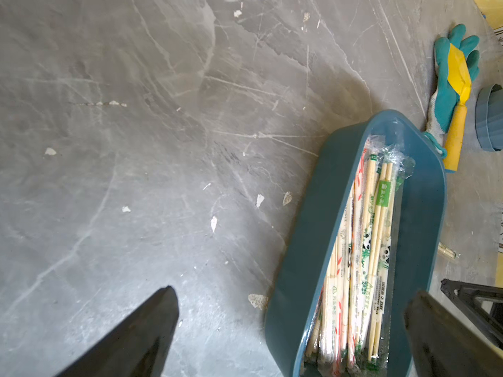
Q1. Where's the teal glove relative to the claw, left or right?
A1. right

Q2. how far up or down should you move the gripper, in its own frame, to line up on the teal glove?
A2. up by 1.0 centimetres

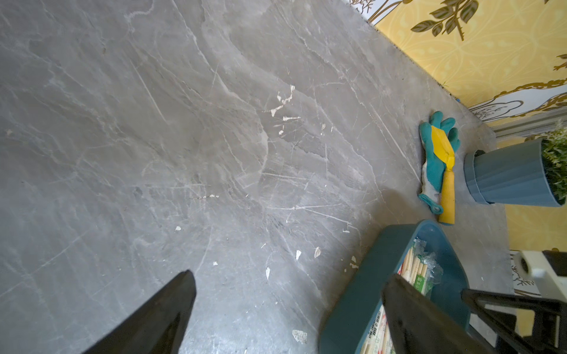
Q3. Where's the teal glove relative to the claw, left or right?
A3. right

